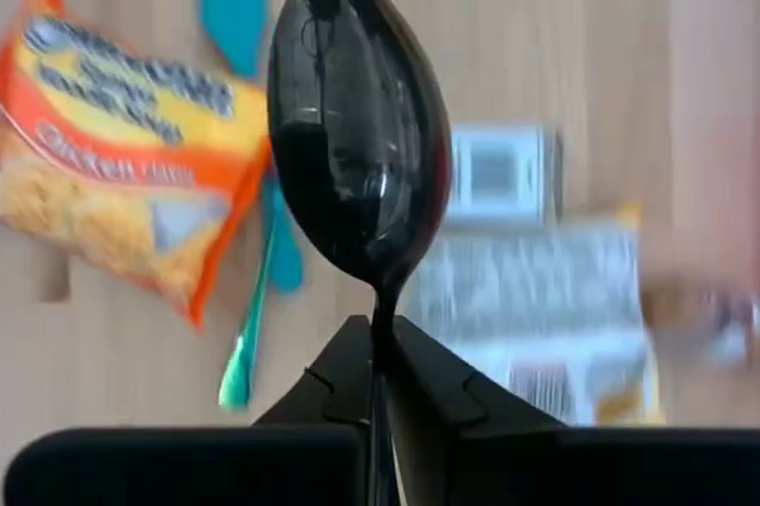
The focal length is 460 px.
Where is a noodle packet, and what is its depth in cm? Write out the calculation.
Location: (110, 156)
Endpoints: (69, 250), (152, 59)
Size in the image = sqrt((152 - 69)^2 + (250 - 59)^2) = 208 px
Real size: about 9.8 cm
Distance from the camera = focal length * real size / size in the image = 460 * 9.8 / 208 = 21.7 cm
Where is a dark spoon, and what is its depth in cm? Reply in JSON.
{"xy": [358, 114], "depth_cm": 8.0}
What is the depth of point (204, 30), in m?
0.24
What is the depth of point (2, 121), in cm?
20.3
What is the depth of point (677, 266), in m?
0.25
